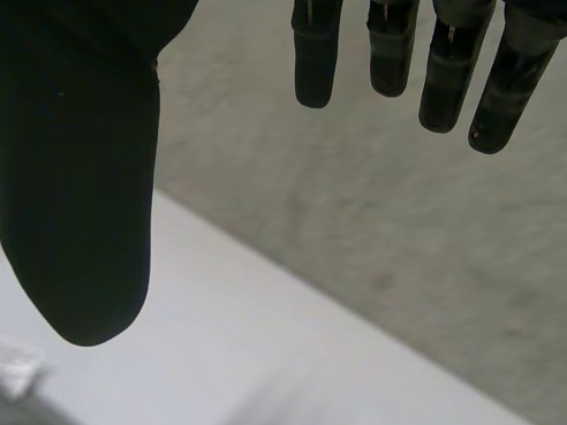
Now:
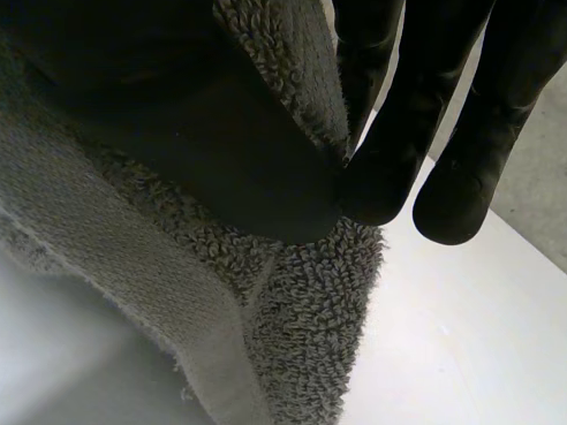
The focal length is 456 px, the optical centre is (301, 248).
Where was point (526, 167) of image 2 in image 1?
[474, 334]
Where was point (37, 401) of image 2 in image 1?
out of view
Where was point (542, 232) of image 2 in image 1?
[503, 390]
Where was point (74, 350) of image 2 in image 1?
out of view
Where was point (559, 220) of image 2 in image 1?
[515, 377]
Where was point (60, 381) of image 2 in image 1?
out of view
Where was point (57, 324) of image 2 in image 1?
out of view
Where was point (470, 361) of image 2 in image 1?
out of view
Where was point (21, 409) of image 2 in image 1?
out of view
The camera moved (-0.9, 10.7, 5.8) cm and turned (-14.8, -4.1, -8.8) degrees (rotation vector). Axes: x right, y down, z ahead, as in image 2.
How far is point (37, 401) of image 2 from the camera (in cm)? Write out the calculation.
In image 1: out of view, so can't triangulate
Depth by eye ≈ 17.1 cm
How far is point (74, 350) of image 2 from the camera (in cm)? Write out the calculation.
In image 1: out of view, so can't triangulate
Depth by eye ≈ 19.2 cm
